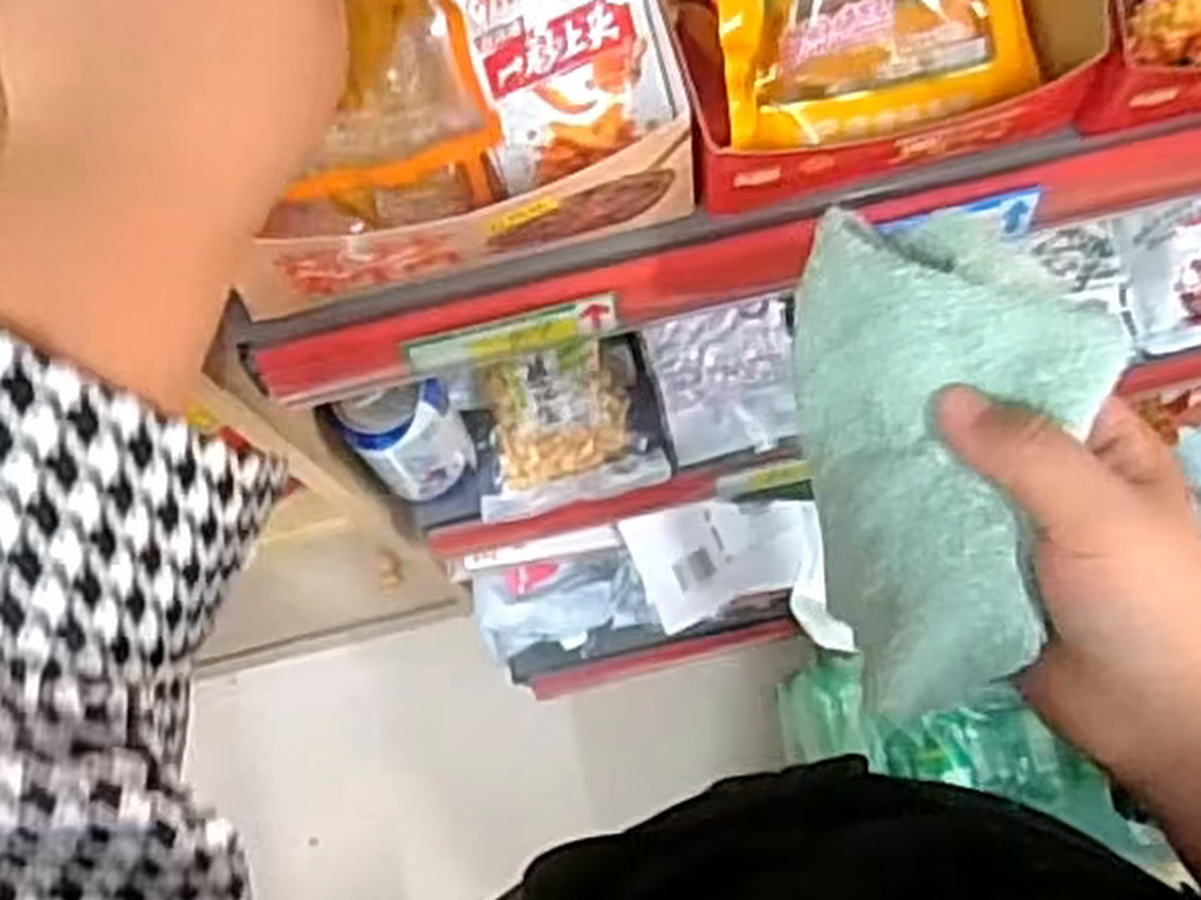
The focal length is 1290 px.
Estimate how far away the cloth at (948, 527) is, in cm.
38.4
